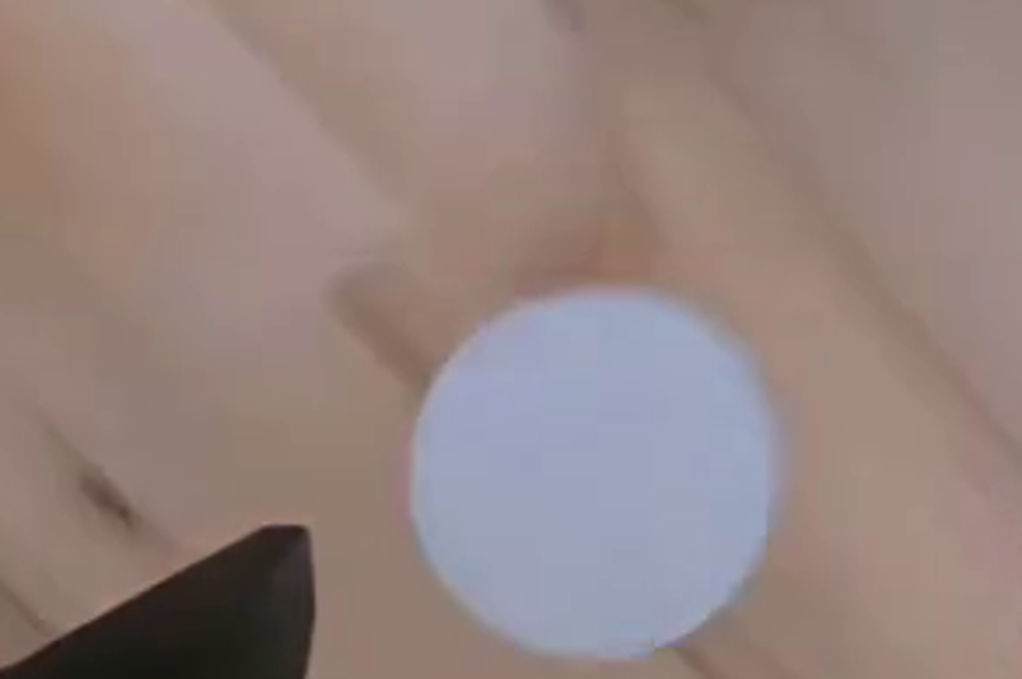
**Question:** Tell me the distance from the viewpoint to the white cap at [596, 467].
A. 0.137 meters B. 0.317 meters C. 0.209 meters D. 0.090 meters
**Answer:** A.

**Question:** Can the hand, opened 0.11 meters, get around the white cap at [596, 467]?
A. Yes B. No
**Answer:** A.

